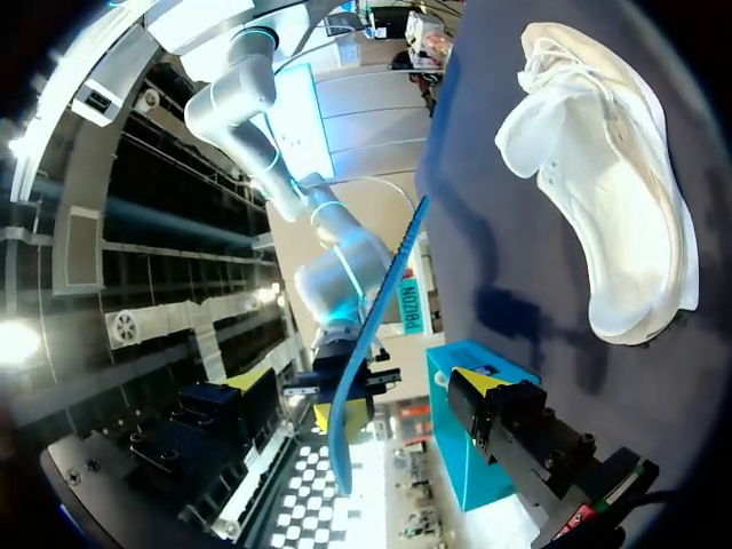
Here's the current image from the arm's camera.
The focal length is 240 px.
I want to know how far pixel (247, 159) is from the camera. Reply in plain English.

It's 1.4 feet away.

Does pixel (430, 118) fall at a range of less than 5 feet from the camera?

Nope.

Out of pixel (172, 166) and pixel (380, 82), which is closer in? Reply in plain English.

Looks like pixel (380, 82).

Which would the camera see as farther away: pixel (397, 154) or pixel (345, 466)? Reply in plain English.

Farther: pixel (397, 154)

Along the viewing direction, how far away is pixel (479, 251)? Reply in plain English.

I'd estimate 1.7 feet.

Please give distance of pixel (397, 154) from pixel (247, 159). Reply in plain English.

I get 6.2 feet.

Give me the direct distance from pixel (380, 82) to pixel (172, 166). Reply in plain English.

It's about 17.7 feet.

